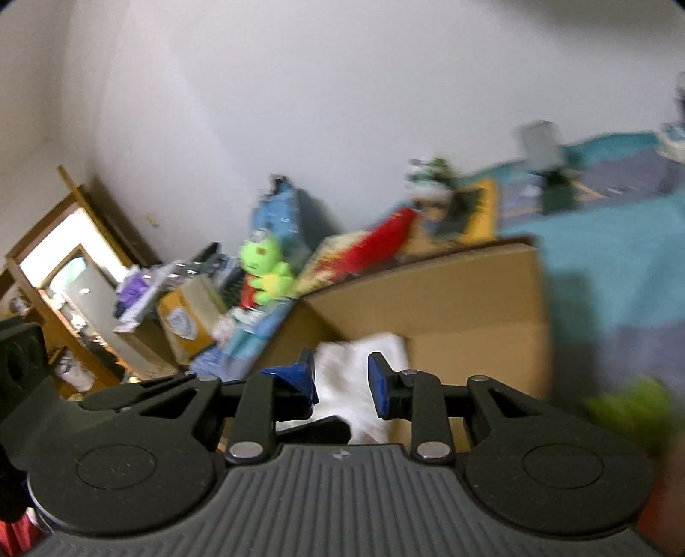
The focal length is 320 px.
What's the distance from my viewpoint to the spot at pixel [288, 357] (mm)? 392 millimetres
Estimate the real-world distance between the spot at pixel [495, 59] and the spot at pixel [118, 151]. (Unit: mm) 1546 millimetres
The spot at pixel [609, 202] — depth (mm)? 327 millimetres
